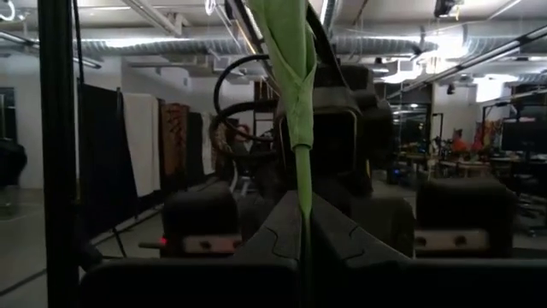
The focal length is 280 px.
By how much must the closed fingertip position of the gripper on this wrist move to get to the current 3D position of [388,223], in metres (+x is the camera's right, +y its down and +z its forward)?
(0.044, 0.015, 0.025)

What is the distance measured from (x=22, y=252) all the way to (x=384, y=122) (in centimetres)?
379.6

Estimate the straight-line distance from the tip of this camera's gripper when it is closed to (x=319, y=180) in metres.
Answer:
0.07

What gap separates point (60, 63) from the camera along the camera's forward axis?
1.376 ft

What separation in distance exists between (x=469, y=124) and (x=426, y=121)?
26.87 inches

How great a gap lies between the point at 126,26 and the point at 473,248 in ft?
18.55

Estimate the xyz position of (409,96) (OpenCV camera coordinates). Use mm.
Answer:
(2524, -1116, 5204)

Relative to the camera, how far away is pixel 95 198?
3.04 meters

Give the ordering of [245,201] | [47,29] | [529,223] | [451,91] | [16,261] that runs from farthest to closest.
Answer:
1. [451,91]
2. [529,223]
3. [16,261]
4. [47,29]
5. [245,201]

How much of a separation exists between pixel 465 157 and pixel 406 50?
198.7 centimetres

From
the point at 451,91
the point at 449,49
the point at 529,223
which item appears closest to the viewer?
the point at 529,223

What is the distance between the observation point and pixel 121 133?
340.8cm

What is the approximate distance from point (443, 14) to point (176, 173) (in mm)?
4482

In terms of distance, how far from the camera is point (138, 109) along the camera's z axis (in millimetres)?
3627

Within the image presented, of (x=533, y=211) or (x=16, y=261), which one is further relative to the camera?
(x=533, y=211)

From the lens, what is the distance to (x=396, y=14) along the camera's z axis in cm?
392.8

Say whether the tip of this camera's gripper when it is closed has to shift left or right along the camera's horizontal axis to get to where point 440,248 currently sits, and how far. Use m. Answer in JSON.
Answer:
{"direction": "right", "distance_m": 0.078}

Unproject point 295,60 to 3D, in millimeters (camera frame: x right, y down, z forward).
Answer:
(6, -32, 92)

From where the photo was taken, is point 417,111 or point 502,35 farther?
point 417,111

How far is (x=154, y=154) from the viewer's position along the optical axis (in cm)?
391.0

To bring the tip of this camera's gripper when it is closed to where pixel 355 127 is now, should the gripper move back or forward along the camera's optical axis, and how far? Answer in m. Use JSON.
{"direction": "forward", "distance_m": 0.054}

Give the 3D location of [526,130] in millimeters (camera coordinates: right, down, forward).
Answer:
(3291, -328, 3606)

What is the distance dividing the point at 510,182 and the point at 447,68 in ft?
6.58

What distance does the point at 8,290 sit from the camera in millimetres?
2121

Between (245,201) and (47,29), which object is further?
(47,29)

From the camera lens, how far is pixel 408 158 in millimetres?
5200

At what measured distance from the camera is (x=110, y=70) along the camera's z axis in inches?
191.91
